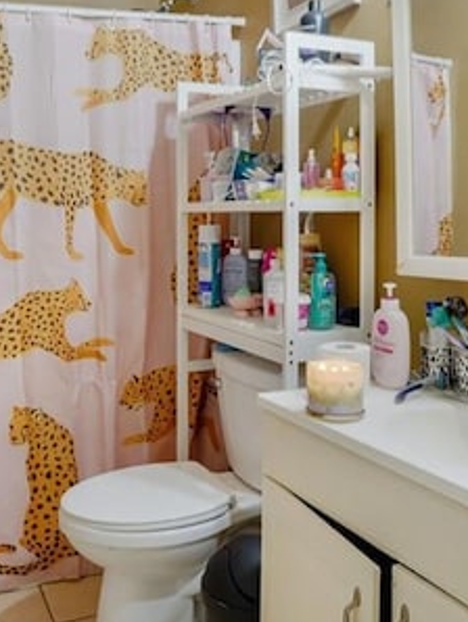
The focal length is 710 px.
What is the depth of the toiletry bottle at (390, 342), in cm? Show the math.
Opposite edges: (391, 281), (390, 389)
Real size ≈ 22.5 cm
Size in the image = √((391 - 390)² + (389 - 281)²) = 108 px
Distance from the camera = focal length × real size / size in the image = 710 × 22.5 / 108 = 147.9 cm
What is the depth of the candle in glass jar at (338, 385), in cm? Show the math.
Opposite edges: (335, 357), (335, 420)
Real size ≈ 11.2 cm
Size in the image = 420 - 357 = 63 px
Distance from the camera = focal length × real size / size in the image = 710 × 11.2 / 63 = 126.2 cm
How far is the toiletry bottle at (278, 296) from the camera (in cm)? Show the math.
Opposite edges: (276, 254), (276, 327)
Real size ≈ 18.9 cm
Size in the image = 327 - 254 = 73 px
Distance from the camera = focal length × real size / size in the image = 710 × 18.9 / 73 = 183.8 cm
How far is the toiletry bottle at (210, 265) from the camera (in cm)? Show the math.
Opposite edges: (209, 222), (209, 307)
Real size ≈ 26.1 cm
Size in the image = 307 - 222 = 85 px
Distance from the camera = focal length × real size / size in the image = 710 × 26.1 / 85 = 218.0 cm
